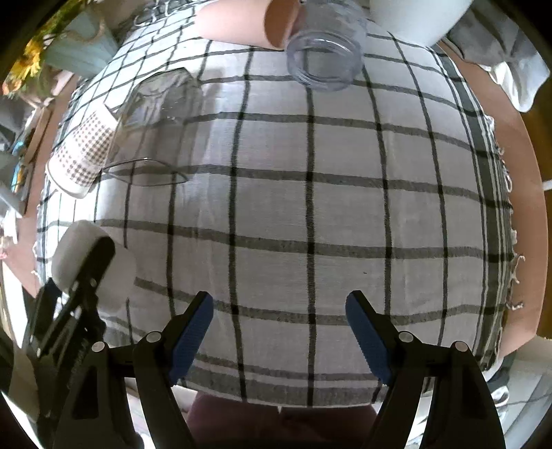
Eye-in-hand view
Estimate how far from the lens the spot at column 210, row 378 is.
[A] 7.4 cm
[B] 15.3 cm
B
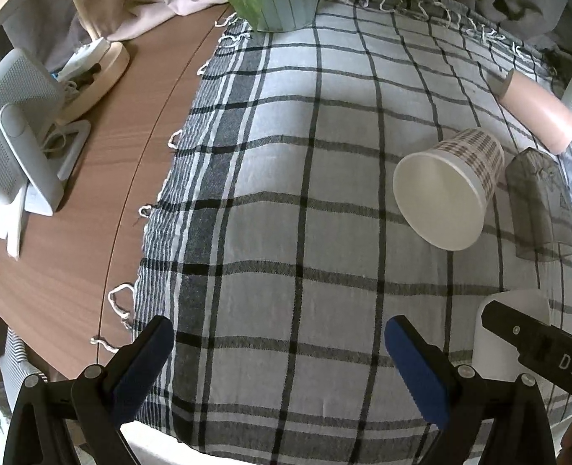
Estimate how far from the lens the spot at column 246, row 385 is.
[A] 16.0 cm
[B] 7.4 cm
A
